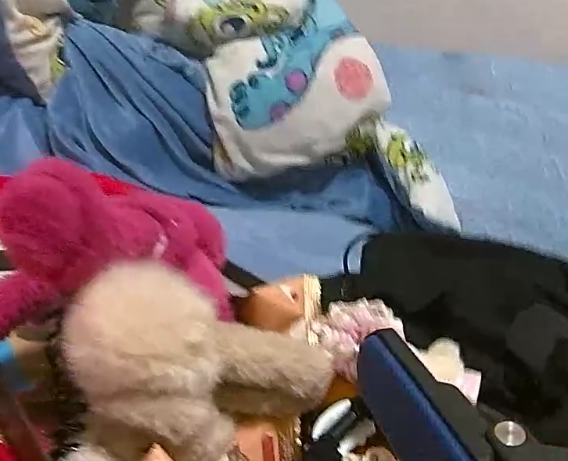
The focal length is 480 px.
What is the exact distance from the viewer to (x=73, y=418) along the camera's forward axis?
17.2 cm

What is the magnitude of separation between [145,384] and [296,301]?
0.102 meters

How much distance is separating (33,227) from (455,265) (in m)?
0.431

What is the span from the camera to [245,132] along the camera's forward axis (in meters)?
0.810

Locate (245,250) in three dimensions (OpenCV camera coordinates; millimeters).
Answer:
(-46, 24, 575)

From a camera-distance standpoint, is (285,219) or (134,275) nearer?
(134,275)

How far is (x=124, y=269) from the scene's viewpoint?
16.0cm

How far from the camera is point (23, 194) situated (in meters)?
0.135

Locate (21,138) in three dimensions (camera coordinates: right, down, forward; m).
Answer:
(-0.394, -0.138, 0.638)

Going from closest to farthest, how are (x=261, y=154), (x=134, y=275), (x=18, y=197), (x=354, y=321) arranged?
(x=18, y=197) < (x=134, y=275) < (x=354, y=321) < (x=261, y=154)

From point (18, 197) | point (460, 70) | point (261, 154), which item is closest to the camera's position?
point (18, 197)

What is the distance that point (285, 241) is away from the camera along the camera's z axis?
2.136 ft

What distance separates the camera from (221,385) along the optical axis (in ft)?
0.577

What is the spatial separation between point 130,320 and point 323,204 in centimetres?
76.2

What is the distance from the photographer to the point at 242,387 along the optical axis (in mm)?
179

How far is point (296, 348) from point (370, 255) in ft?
1.127

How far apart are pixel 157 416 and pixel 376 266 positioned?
0.377m

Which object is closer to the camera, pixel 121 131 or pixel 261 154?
pixel 121 131

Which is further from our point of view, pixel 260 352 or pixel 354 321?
pixel 354 321

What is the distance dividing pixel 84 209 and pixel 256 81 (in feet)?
2.316

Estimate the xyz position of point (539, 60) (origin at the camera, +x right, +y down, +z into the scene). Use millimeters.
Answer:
(518, -302, 797)

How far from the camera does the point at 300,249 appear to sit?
0.636 metres

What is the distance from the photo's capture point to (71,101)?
713mm
